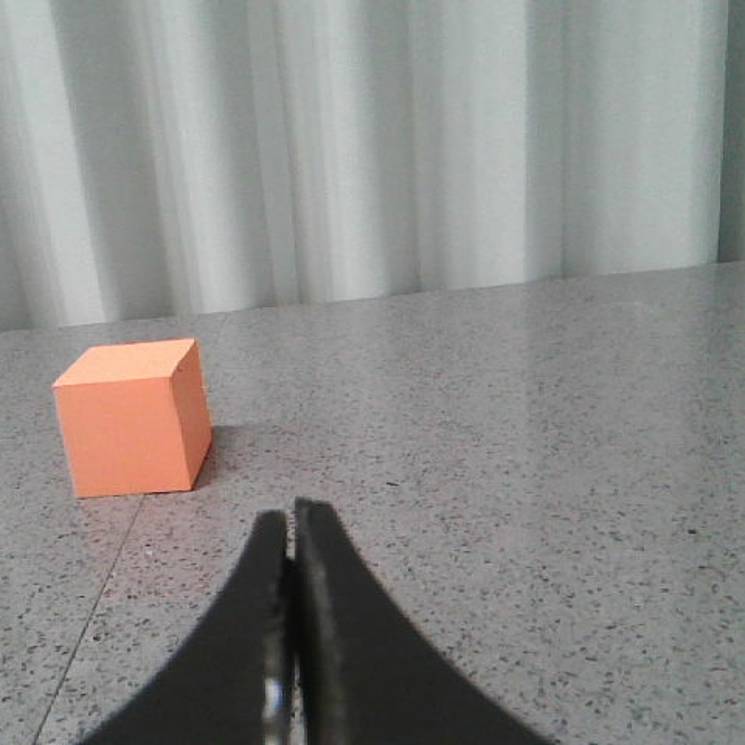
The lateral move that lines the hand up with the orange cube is 78 millimetres to the left.
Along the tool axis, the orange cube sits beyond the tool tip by 240 millimetres.
